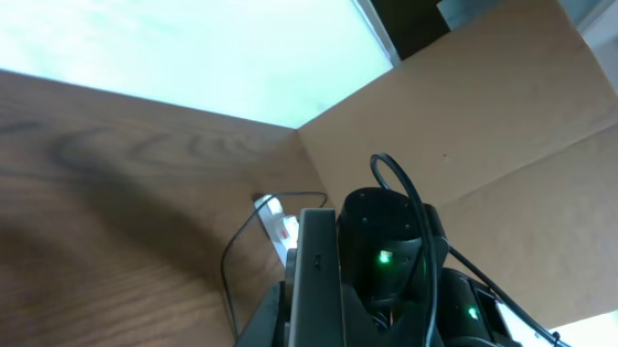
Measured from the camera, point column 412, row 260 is 22.5 cm away.
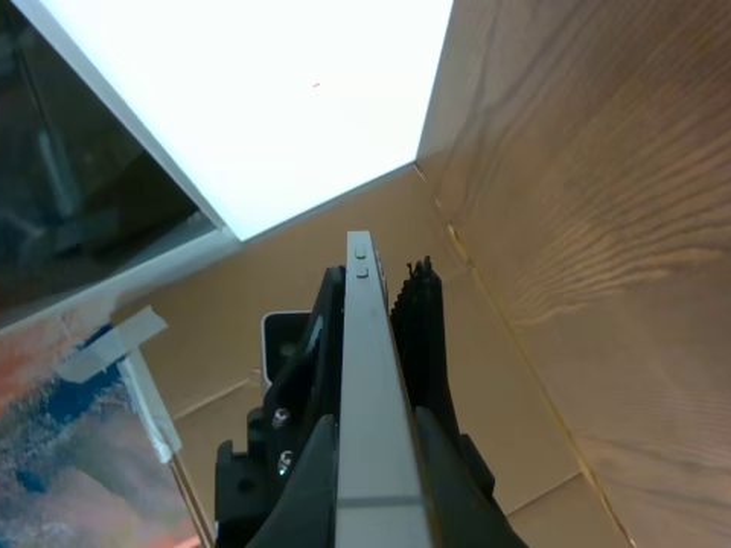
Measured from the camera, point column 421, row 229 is 90.3 cm away.
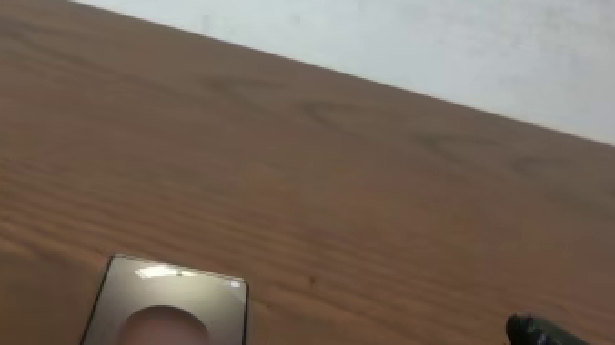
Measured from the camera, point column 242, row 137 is 46.6 cm away.
